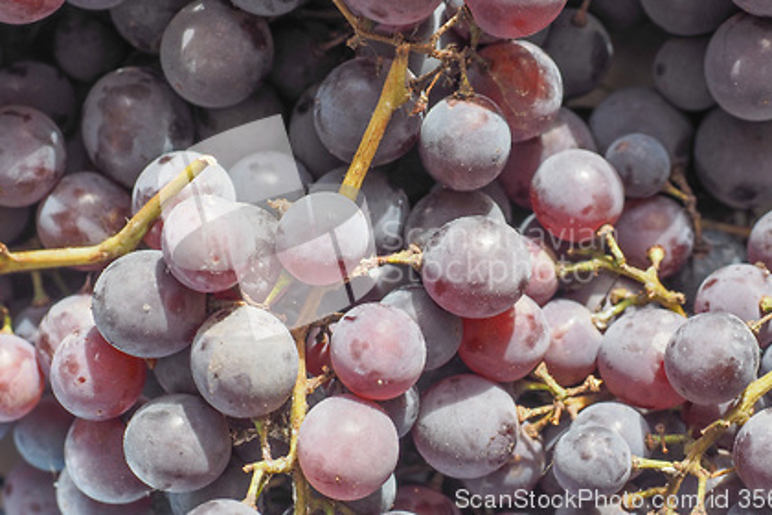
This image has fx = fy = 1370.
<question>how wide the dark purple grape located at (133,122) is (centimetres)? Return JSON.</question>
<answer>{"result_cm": 1.8}</answer>
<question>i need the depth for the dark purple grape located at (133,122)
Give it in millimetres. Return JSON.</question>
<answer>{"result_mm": 233}</answer>
